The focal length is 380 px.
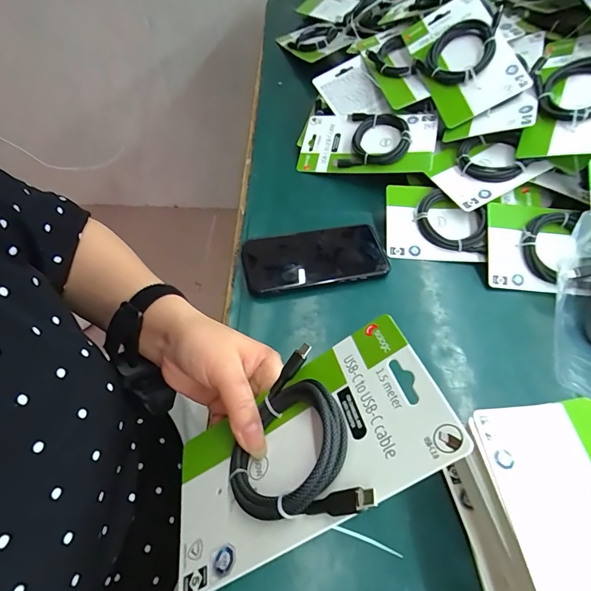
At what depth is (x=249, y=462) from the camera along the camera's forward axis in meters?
0.235

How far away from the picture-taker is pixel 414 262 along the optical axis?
437 mm

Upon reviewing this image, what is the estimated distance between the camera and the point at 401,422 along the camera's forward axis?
19.6 cm

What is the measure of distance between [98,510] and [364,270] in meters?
0.312

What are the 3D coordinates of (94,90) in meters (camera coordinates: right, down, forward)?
(-0.632, -0.644, 1.183)

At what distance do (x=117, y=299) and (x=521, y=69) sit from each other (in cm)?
53.0

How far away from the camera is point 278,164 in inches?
21.72

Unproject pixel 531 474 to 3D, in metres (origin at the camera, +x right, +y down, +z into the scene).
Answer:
(0.154, 0.117, 0.245)

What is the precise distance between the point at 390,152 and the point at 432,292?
203mm

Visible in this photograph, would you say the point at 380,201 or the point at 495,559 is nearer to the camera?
the point at 495,559

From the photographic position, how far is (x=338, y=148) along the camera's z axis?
527 mm

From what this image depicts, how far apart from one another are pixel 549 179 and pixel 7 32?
143.7 cm

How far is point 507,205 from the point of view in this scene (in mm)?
434

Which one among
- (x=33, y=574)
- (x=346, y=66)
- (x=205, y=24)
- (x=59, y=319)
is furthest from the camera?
(x=205, y=24)

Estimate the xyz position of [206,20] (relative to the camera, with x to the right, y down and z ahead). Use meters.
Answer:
(-0.252, -0.784, 1.070)

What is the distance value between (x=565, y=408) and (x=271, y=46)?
78.8cm

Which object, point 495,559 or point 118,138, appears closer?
point 495,559

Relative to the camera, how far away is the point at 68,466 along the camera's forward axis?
0.226 meters

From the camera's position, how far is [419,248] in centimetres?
44.1

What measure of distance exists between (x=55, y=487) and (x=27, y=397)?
56mm

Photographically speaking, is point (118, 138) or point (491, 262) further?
point (118, 138)

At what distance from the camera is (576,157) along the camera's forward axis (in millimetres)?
419

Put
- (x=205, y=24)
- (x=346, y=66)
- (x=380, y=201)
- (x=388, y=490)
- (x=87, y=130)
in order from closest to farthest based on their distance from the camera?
1. (x=388, y=490)
2. (x=380, y=201)
3. (x=346, y=66)
4. (x=205, y=24)
5. (x=87, y=130)
